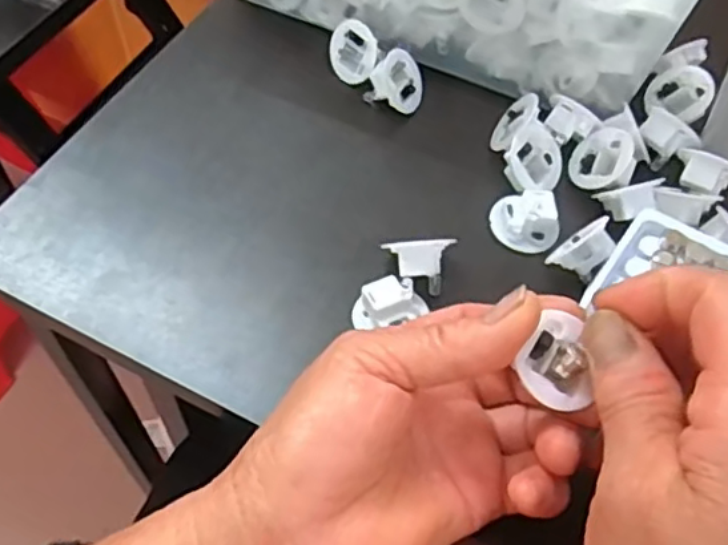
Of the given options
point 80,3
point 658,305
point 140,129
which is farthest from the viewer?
point 80,3

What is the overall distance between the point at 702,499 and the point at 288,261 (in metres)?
0.211

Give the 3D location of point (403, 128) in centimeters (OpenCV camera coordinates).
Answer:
(2.1, -7.7, 39.9)

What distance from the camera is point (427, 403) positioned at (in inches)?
10.73

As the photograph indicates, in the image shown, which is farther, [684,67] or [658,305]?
[684,67]

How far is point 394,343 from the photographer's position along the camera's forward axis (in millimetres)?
246

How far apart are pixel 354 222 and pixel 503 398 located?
12.1 cm

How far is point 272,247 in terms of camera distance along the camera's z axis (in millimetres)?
353

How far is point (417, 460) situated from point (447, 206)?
147 millimetres

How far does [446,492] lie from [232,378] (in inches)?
4.24

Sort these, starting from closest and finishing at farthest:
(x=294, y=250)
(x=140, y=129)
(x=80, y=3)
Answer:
1. (x=294, y=250)
2. (x=140, y=129)
3. (x=80, y=3)

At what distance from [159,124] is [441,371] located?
0.749 feet

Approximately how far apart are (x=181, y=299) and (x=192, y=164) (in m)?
0.081

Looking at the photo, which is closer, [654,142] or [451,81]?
[654,142]

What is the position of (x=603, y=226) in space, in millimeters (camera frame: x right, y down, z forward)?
(106, -20, 333)

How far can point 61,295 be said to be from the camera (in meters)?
0.331

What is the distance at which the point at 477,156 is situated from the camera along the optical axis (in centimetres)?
38.6

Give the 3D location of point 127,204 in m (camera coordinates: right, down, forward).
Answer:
(-0.116, -0.034, 0.364)

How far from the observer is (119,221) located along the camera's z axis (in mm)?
357

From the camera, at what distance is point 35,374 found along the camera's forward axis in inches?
43.80

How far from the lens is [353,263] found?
1.143 ft

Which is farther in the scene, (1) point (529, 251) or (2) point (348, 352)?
(1) point (529, 251)

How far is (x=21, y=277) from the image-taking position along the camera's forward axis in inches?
13.24
